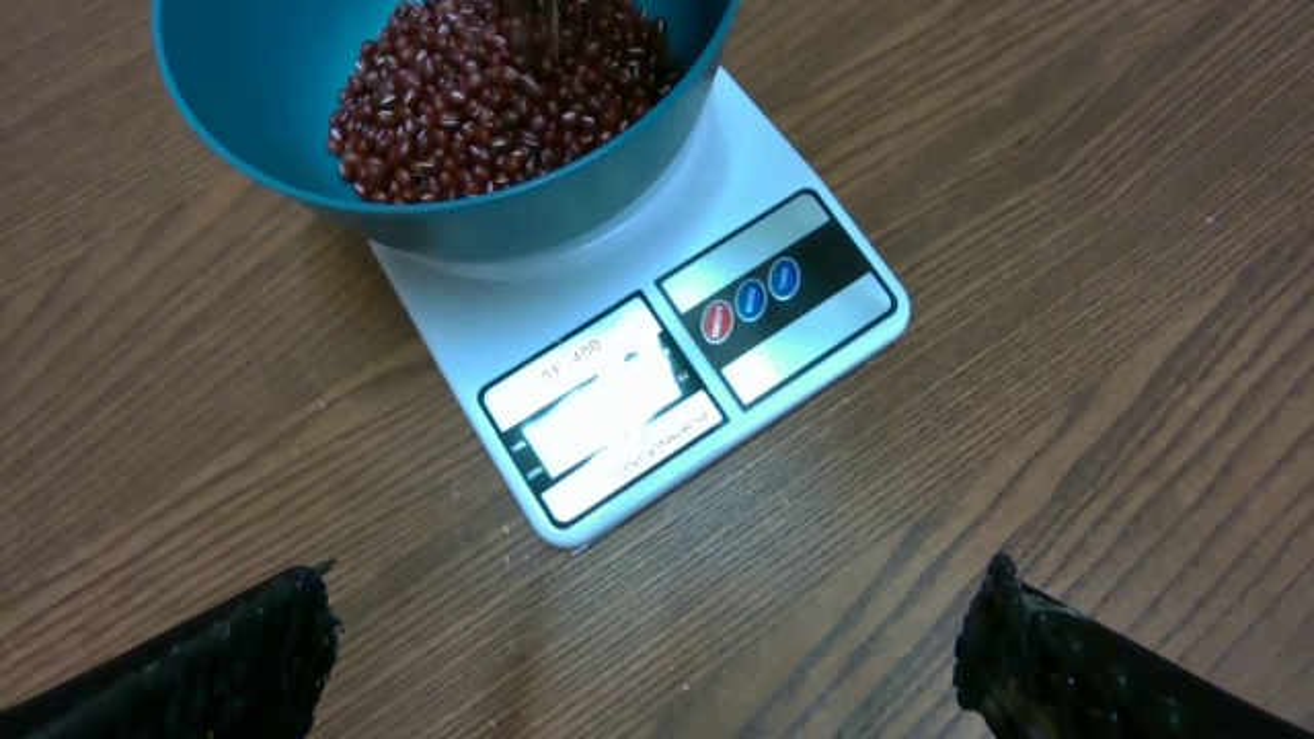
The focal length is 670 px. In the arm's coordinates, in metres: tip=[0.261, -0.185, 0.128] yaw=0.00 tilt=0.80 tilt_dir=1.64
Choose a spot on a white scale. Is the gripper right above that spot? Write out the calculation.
White scale: at (631, 345)
Where the gripper would land: (685, 610)
Offset right in the picture ≈ -0.017 m
Offset up in the picture ≈ 0.087 m
Picture right, in the arm's axes = (cos(yaw), sin(yaw)) = (cos(0.00), sin(0.00)) = (1.000, 0.000)
Picture up, in the arm's axes = (-sin(yaw), cos(yaw)) = (0.000, 1.000)
Move = offset right · picture right + offset up · picture up = -0.017 · (1.000, 0.000) + 0.087 · (0.000, 1.000) = (-0.017, 0.087) m
Target = tip + move = (0.261, -0.185) + (-0.017, 0.087) = (0.244, -0.098) m
Distance to move = √((-0.017)² + 0.087²) = 0.089 m
Lined up (within 0.02 m)? 0.089 ≥ 0.02, so no
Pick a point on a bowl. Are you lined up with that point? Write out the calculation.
Bowl: at (253, 54)
Where the gripper would land: (685, 610)
Offset right in the picture ≈ -0.135 m
Offset up in the picture ≈ 0.166 m
Picture right, in the arm's axes = (cos(yaw), sin(yaw)) = (cos(0.00), sin(0.00)) = (1.000, 0.000)
Picture up, in the arm's axes = (-sin(yaw), cos(yaw)) = (0.000, 1.000)
Move = offset right · picture right + offset up · picture up = -0.135 · (1.000, 0.000) + 0.166 · (0.000, 1.000) = (-0.135, 0.166) m
Target = tip + move = (0.261, -0.185) + (-0.135, 0.166) = (0.126, -0.019) m
Distance to move = √((-0.135)² + 0.166²) = 0.214 m
Lined up (within 0.02 m)? 0.214 ≥ 0.02, so no
